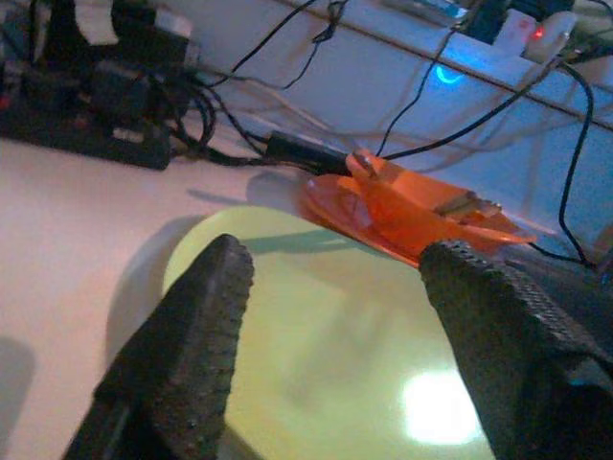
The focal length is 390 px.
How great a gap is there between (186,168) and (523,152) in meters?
0.467

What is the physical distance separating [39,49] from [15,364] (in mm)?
456

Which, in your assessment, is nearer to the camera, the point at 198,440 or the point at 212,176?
the point at 198,440

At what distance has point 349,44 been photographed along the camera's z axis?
1.749 feet

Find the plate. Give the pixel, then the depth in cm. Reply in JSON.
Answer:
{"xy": [327, 355], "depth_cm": 20.9}

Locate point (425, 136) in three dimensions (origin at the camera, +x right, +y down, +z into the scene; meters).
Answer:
(0.172, -0.140, 0.566)

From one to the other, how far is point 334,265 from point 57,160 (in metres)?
0.236

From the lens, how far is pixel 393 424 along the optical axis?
0.181 meters

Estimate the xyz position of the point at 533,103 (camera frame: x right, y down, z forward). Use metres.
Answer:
(0.309, -0.178, 0.529)

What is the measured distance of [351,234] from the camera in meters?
0.346

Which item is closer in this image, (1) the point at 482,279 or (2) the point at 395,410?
(1) the point at 482,279

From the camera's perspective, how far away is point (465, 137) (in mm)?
561

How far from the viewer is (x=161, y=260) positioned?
0.757ft

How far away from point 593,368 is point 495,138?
570 mm

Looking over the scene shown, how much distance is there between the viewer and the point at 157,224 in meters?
0.269

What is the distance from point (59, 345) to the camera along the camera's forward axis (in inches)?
6.19

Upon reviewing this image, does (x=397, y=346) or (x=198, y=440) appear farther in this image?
(x=397, y=346)

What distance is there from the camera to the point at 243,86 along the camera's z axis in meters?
0.575
